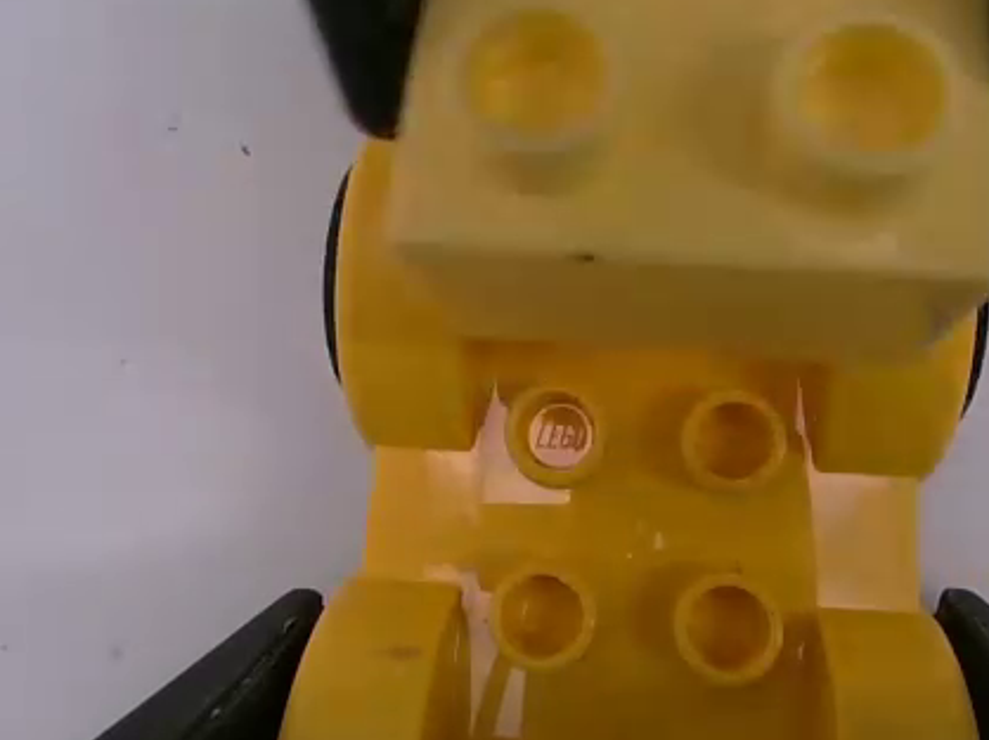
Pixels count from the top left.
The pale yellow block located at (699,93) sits 0.06 meters from the gripper's fingertips.
